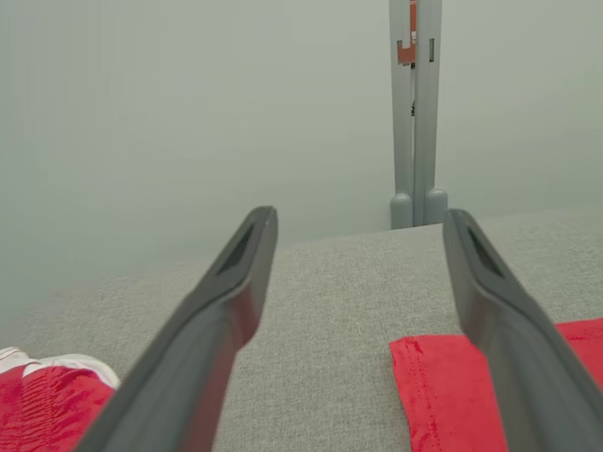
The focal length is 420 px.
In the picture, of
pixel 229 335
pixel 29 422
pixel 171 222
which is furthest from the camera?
pixel 171 222

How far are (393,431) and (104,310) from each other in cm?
27.0

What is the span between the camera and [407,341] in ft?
0.876

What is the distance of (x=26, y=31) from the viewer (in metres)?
0.567

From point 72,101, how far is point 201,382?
2.180 ft

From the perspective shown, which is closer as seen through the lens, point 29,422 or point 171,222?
point 29,422

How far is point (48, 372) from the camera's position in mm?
257

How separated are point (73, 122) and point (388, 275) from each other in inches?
20.96

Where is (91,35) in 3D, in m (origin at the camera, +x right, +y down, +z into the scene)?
(-0.284, -0.259, 0.574)

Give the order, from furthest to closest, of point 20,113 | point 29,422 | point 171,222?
point 171,222
point 20,113
point 29,422

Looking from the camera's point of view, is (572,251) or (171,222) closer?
(572,251)

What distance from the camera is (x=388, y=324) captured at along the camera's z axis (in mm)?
305

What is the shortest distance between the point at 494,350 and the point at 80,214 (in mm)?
754

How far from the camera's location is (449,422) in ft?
0.743

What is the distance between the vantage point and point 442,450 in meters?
0.217

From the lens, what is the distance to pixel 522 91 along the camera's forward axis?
63.8 cm

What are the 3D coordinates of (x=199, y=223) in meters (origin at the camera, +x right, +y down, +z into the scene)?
(-0.174, -0.006, 0.739)

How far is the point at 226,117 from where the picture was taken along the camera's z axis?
64.4 cm

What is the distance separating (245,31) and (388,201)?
1.203ft

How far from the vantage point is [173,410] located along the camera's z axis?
0.065 meters

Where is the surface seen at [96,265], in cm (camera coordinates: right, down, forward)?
(-35.5, 6.8, 76.8)

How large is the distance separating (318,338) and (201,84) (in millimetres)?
453
